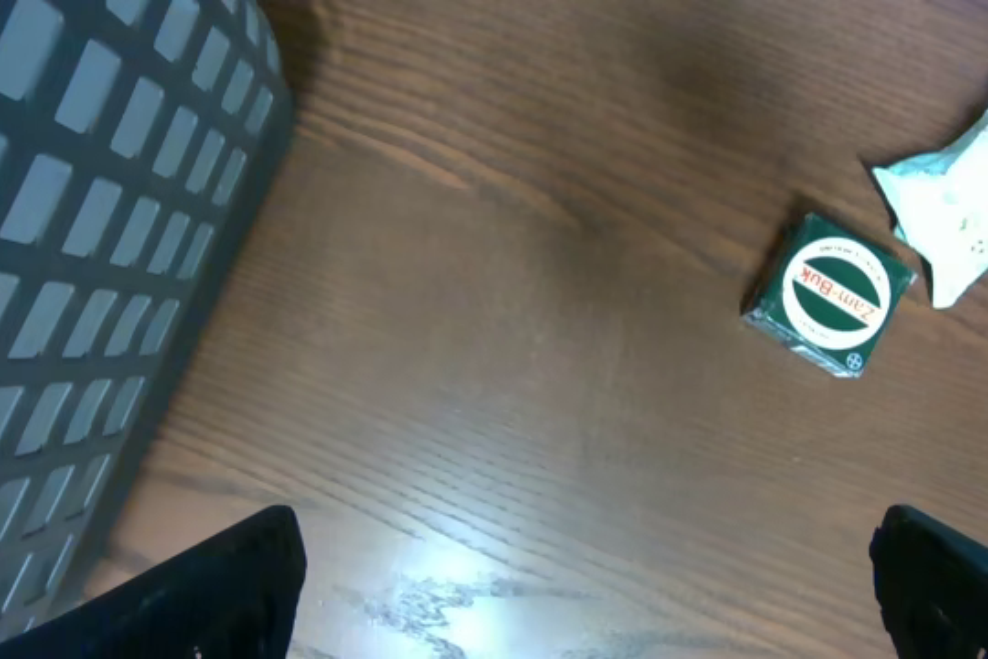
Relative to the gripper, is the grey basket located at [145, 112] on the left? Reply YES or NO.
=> YES
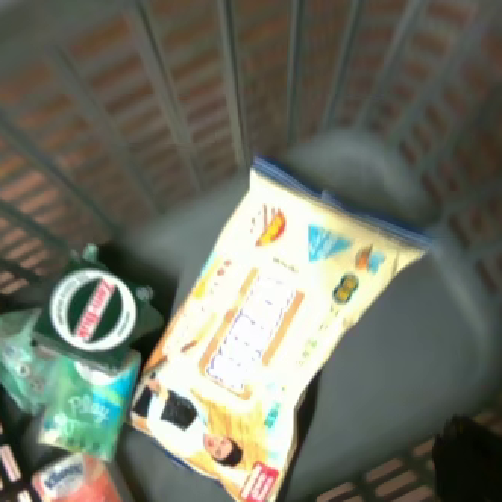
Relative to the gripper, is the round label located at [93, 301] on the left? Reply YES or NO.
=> YES
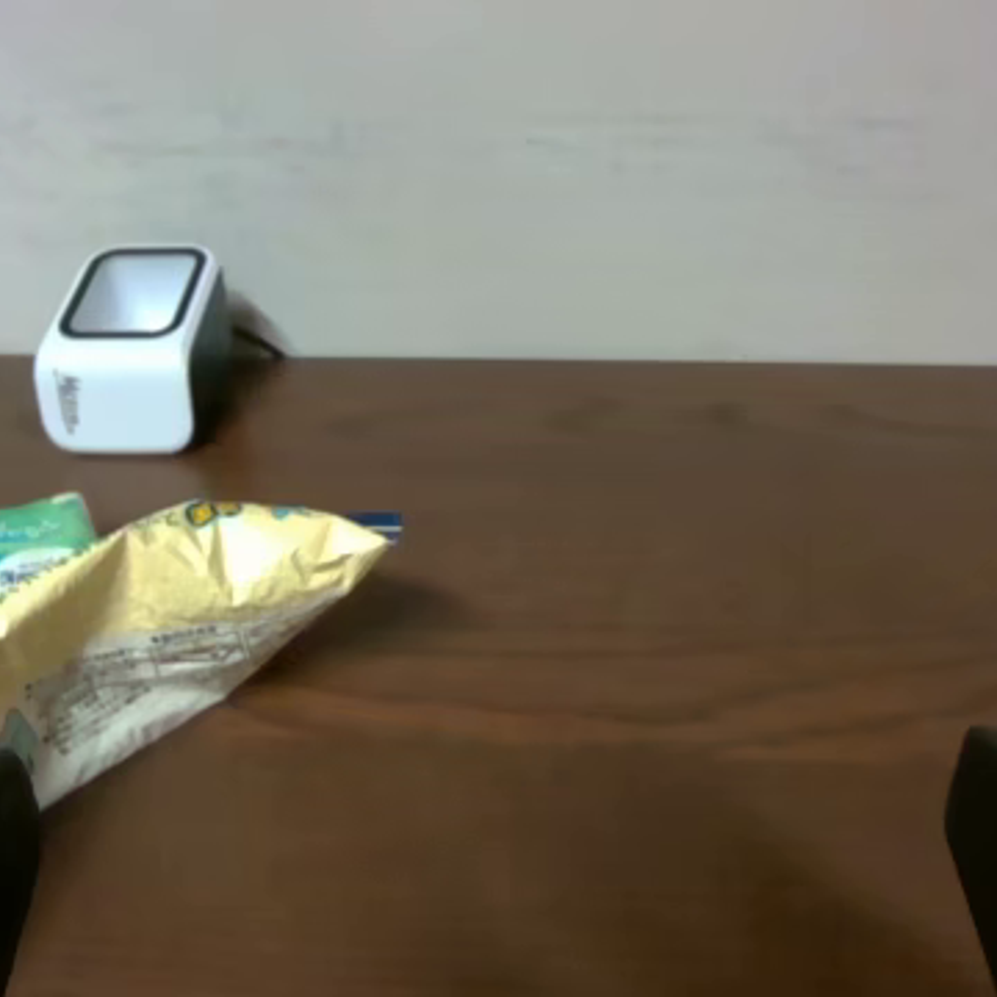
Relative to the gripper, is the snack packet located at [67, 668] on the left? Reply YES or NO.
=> YES
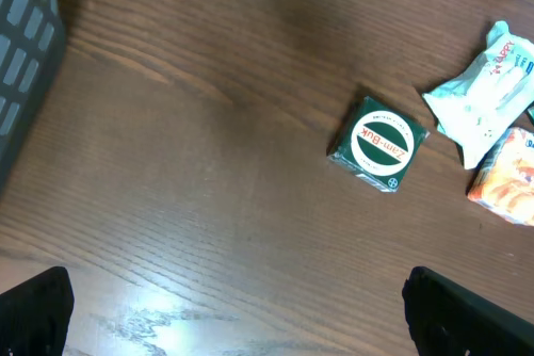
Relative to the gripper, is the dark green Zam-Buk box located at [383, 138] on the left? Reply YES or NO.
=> NO
